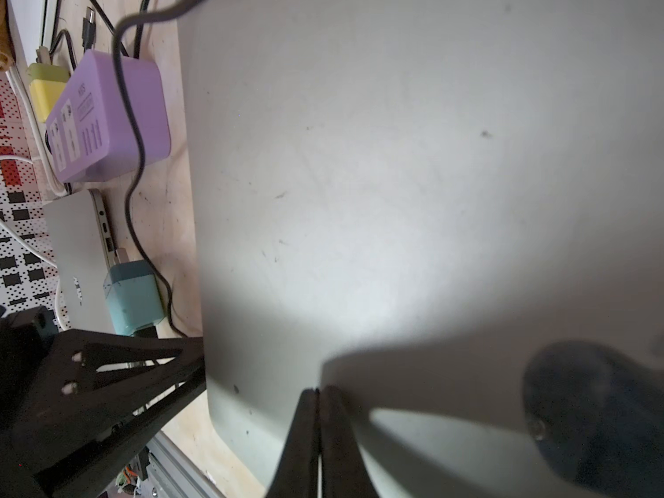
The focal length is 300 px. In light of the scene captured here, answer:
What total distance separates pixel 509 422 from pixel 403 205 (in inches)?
1.95

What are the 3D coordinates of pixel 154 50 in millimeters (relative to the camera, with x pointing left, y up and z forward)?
(100, 105, 160)

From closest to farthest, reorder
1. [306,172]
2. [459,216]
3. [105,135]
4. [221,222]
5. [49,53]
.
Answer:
[459,216]
[306,172]
[221,222]
[105,135]
[49,53]

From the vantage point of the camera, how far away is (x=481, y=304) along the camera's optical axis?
2.57 inches

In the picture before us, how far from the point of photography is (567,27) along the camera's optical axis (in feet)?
0.160

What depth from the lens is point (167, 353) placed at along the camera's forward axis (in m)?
0.166

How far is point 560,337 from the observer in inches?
2.30

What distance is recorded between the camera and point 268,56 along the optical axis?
0.086 metres

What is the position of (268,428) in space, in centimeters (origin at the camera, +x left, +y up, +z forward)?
(2.8, -7.3, 12.8)

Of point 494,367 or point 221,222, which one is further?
point 221,222

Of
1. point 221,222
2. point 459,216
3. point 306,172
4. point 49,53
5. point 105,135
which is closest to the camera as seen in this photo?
point 459,216

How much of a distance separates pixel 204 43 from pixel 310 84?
55 millimetres

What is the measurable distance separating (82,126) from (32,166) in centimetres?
58.0

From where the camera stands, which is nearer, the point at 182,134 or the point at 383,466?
the point at 383,466

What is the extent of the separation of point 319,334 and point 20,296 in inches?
28.78

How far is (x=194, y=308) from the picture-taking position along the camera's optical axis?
0.187m

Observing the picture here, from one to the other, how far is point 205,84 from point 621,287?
0.127 meters

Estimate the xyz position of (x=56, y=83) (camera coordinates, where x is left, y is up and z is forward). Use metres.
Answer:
(0.256, 0.143, 0.258)

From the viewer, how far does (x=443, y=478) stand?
0.260 feet

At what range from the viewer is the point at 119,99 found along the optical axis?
0.476ft

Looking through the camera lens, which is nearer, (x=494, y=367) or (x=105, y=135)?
(x=494, y=367)

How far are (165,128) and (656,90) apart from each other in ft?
0.622

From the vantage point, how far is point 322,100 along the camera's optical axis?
7.7cm
